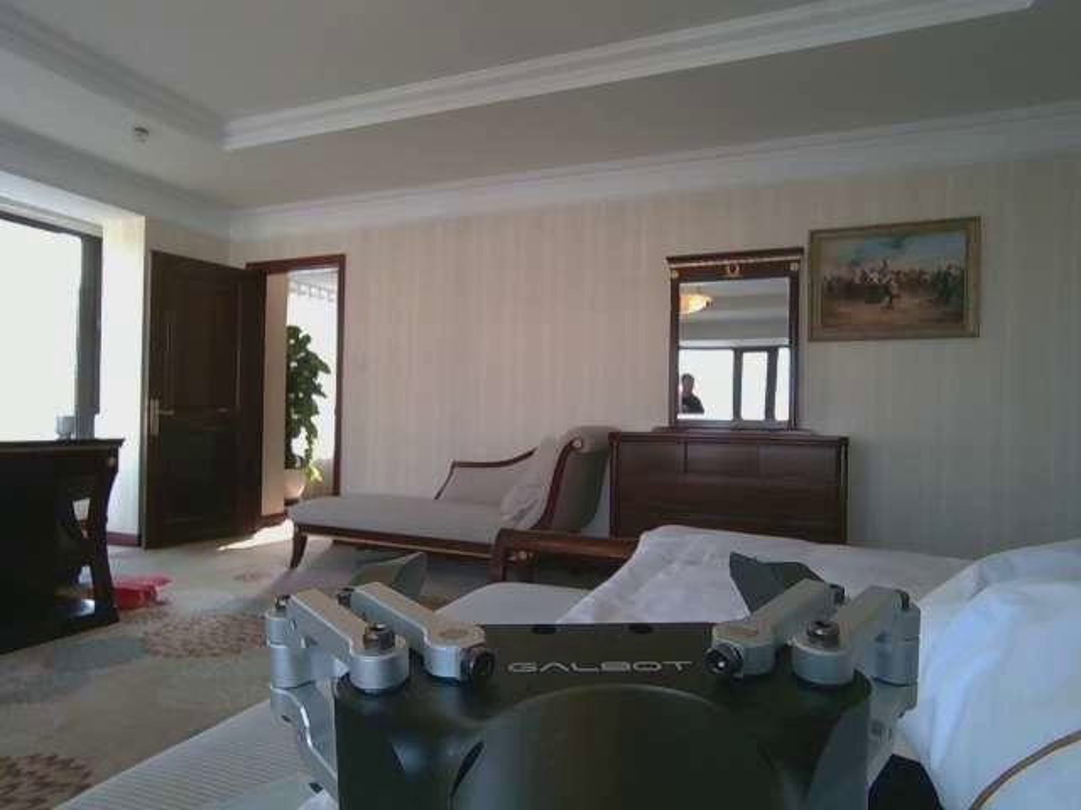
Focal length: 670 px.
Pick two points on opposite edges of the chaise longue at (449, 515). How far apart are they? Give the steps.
Real size: about 192.5 cm
Opposite edges: (291, 558), (604, 473)
Apparent size = sqrt((604 - 291)^2 + (558 - 473)^2) = 324 px
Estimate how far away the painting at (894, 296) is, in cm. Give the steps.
Real size: about 58.8 cm
Opposite edges: (893, 225), (896, 338)
Apparent size = sqrt((896 - 893)^2 + (338 - 225)^2) = 113 px
Distance from the camera = focal length * real size / apparent size = 670 * 58.8 / 113 = 348.6 cm
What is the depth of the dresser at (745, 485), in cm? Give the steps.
Real size: about 112.2 cm
Opposite edges: (611, 484), (846, 487)
Apparent size = sqrt((846 - 611)^2 + (487 - 484)^2) = 235 px
Distance from the camera = focal length * real size / apparent size = 670 * 112.2 / 235 = 319.9 cm
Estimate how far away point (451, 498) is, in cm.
422.6
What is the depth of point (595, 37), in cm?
286.5
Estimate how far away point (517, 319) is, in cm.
420.6
